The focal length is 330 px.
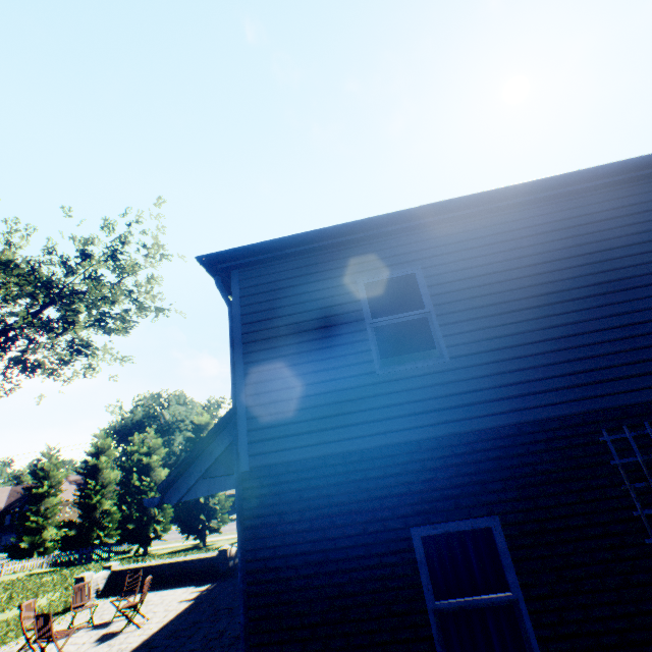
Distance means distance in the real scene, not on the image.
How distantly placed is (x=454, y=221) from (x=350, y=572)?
5.21 meters

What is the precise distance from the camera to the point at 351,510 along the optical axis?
13.5 feet

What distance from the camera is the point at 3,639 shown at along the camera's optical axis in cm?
984

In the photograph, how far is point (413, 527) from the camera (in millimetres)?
3941

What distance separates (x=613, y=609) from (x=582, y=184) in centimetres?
554

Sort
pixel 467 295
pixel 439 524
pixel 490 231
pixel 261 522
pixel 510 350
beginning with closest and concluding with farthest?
pixel 439 524
pixel 261 522
pixel 510 350
pixel 467 295
pixel 490 231

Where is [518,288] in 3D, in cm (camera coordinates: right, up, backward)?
(284, 55, -482)

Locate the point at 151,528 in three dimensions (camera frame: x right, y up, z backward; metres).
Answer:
(-15.43, -17.86, -28.80)

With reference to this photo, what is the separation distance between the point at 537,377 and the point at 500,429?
0.88 m

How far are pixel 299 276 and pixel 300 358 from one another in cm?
142

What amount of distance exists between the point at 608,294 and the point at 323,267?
4.15 metres

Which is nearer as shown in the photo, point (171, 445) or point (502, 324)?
point (502, 324)

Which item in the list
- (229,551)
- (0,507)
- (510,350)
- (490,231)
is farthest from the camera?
(0,507)

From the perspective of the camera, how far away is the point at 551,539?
370cm

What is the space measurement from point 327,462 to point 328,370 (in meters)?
1.25

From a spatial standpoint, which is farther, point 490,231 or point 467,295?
point 490,231

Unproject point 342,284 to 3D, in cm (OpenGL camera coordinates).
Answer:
(27, 67, -529)

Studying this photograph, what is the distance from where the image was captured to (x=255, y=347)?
5117 millimetres

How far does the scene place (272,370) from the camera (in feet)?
16.2

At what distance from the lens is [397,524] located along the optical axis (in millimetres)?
3977

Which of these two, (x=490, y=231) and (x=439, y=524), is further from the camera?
(x=490, y=231)

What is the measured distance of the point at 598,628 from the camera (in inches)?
133

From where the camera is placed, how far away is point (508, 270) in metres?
4.95
